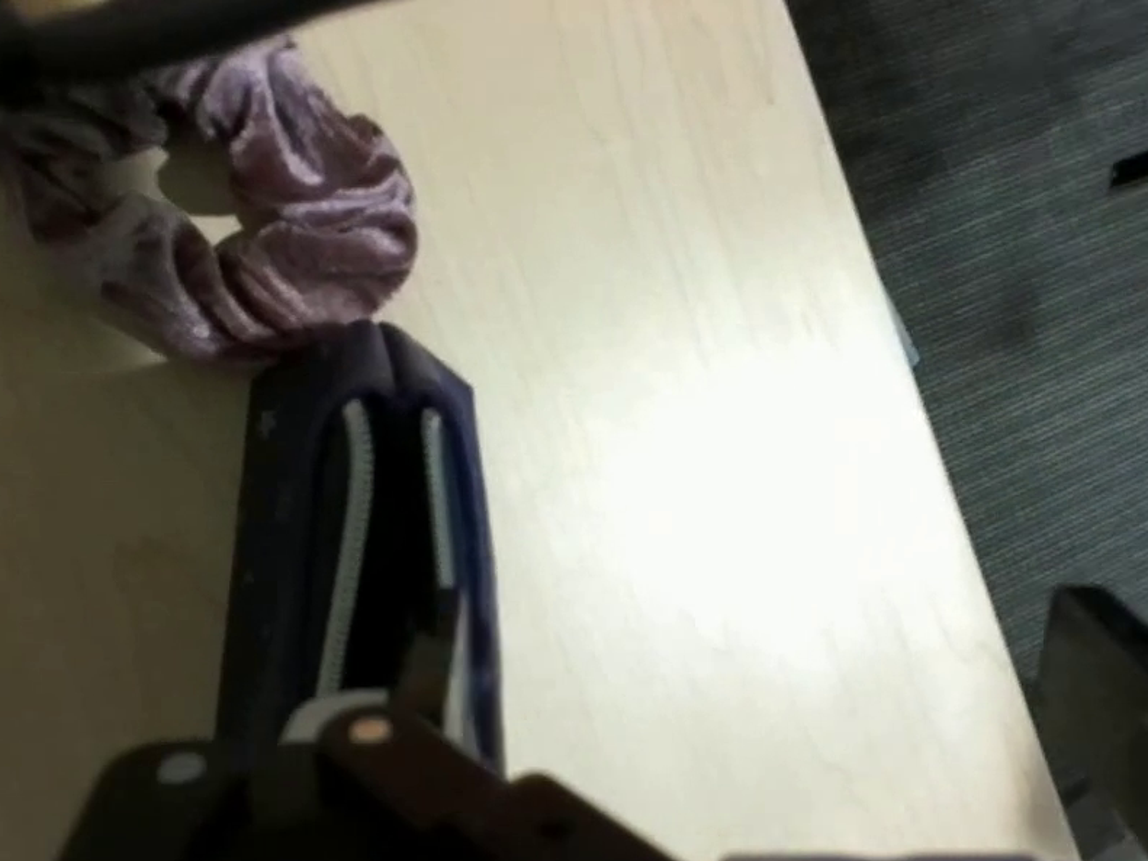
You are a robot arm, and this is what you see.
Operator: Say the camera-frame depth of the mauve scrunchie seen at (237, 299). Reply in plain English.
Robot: Seen from the camera, the mauve scrunchie seen at (237, 299) lies at a depth of 27.1 cm.
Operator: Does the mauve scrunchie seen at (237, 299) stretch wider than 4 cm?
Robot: yes
